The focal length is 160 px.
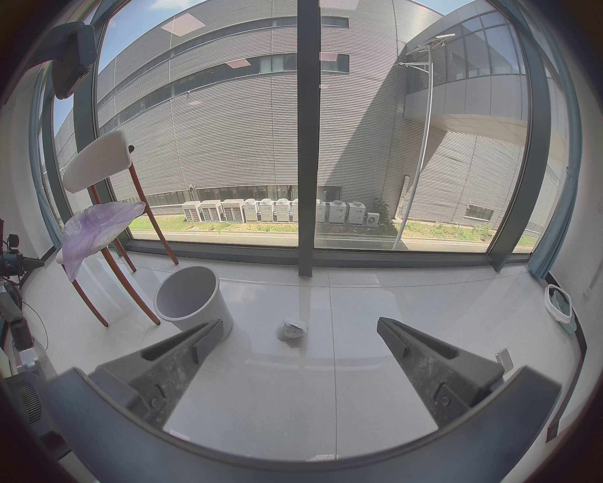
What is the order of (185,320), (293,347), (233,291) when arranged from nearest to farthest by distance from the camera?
(185,320) → (293,347) → (233,291)

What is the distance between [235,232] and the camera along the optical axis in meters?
0.884

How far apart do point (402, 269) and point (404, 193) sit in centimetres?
41.3

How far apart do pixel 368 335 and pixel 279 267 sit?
52.5 cm

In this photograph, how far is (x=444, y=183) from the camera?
2.038 ft

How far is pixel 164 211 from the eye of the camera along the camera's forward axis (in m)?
0.843

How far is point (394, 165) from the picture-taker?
0.621 m

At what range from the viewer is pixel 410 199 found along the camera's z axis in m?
0.693

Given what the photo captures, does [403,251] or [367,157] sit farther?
[403,251]

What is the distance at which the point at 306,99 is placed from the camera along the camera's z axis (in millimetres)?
386

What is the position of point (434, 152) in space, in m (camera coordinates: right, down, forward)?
(0.613, -0.410, 0.553)

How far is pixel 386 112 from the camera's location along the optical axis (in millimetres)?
501

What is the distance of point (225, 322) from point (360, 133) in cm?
88.1

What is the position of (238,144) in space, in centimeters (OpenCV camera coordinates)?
(-27.0, -42.3, 62.0)

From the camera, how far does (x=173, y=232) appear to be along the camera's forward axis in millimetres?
930

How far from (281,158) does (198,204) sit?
0.528 meters

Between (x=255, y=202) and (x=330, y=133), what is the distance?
0.465 metres

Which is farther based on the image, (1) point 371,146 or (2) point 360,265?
(2) point 360,265

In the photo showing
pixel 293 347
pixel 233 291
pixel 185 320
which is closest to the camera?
pixel 185 320

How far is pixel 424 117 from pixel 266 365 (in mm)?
1143

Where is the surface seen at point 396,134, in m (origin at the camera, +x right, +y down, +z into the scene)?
(0.406, -0.448, 0.545)

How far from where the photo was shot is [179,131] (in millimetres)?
575

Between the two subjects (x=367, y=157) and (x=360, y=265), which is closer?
(x=367, y=157)
